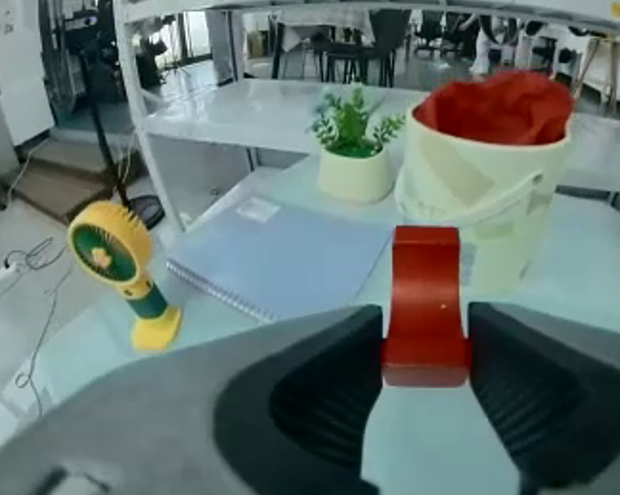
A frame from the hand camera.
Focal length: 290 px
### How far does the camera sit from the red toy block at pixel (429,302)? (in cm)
approx. 11.1cm

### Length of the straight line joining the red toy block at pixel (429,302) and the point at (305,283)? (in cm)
approx. 26.1cm

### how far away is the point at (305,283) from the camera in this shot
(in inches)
approx. 14.4in

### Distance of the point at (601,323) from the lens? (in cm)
approx. 22.1cm

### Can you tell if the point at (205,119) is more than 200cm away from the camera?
no

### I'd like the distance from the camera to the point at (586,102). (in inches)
approx. 75.8in

